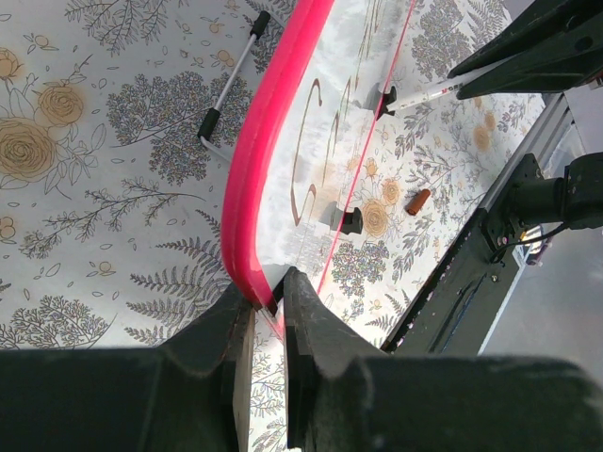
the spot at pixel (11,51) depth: 25.1 cm
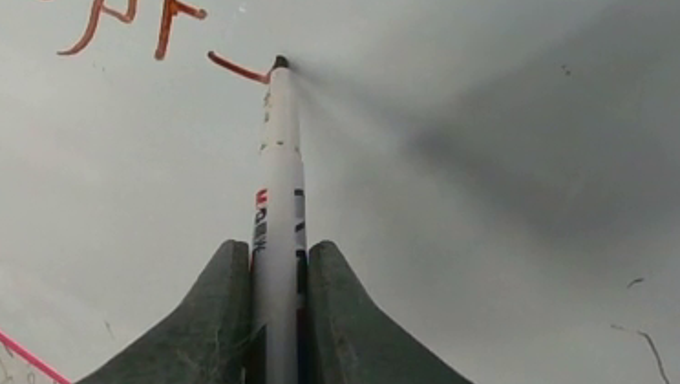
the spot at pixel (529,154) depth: 17.5 cm
